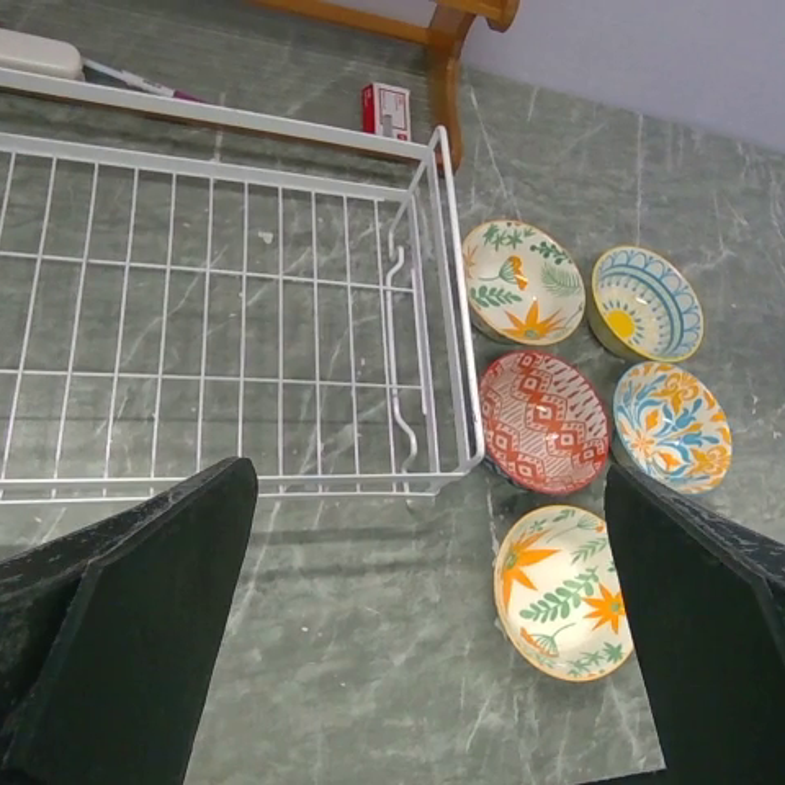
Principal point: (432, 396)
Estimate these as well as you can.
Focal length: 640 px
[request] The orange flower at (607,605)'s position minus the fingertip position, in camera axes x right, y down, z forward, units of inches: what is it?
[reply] (5.1, 5.5, 13.2)
